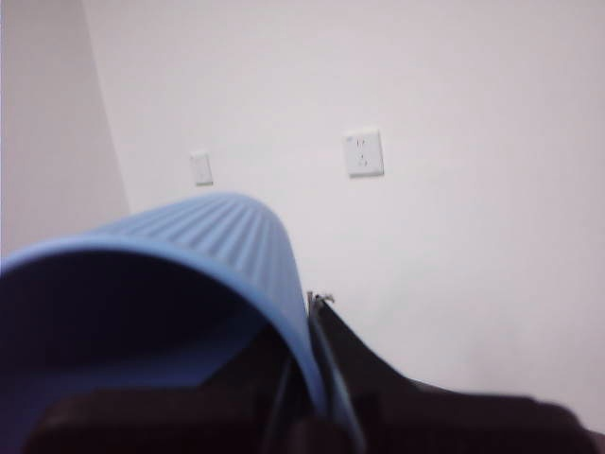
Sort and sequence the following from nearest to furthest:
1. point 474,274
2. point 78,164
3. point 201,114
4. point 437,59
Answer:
point 437,59, point 474,274, point 201,114, point 78,164

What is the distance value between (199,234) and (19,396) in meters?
0.07

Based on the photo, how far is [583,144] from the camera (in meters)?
0.64

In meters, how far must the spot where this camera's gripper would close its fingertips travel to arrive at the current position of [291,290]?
0.02

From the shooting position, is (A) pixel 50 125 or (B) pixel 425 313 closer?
(B) pixel 425 313

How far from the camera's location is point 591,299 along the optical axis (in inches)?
27.26

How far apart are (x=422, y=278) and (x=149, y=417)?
84.9 centimetres

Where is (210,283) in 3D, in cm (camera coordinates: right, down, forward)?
(-4.5, 2.6, 19.4)

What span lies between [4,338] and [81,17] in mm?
1208

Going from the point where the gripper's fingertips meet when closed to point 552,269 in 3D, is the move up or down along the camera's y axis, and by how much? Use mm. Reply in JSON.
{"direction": "down", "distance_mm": 43}

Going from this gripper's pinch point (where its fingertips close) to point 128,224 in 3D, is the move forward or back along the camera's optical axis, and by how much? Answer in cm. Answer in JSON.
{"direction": "back", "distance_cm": 2.5}

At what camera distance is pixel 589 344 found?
2.341 ft

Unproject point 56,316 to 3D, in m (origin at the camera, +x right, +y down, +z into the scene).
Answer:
(-0.073, 0.026, 0.123)

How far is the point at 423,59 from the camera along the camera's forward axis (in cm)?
73.7

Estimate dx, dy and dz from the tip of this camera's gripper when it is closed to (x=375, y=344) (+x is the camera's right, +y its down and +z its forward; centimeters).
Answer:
(14.9, 24.3, 85.0)

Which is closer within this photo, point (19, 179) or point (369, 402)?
point (369, 402)

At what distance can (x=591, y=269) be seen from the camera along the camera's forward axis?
0.68 meters

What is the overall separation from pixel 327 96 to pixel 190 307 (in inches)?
29.25

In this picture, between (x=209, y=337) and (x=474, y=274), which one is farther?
(x=474, y=274)

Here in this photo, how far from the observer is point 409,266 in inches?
34.19

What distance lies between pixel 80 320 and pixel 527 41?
717mm

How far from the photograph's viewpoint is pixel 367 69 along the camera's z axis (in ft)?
2.62

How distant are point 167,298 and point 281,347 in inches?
3.72

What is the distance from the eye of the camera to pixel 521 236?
0.73 meters

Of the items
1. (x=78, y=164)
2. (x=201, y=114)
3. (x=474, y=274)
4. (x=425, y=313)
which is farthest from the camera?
(x=78, y=164)

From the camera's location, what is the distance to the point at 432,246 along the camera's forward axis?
2.712 ft

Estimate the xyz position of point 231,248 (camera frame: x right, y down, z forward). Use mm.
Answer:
(-18, 5, 98)
